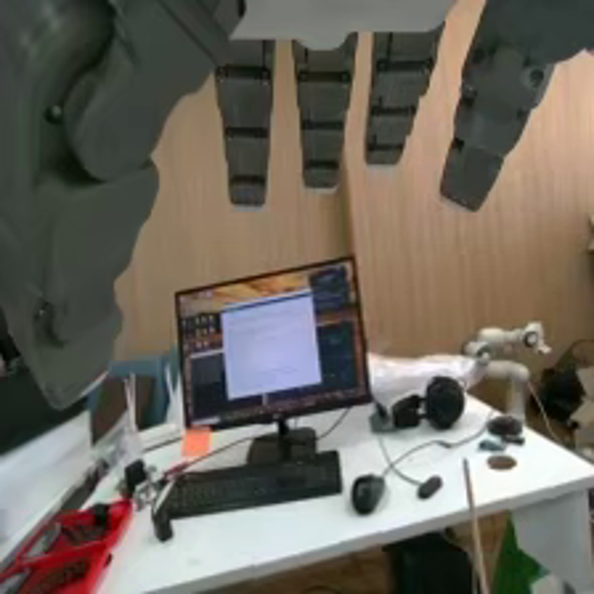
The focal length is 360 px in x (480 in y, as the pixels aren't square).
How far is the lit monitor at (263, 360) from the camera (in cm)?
102.8
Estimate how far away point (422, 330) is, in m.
2.598
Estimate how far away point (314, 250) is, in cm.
276.1
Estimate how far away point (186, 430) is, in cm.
102.6
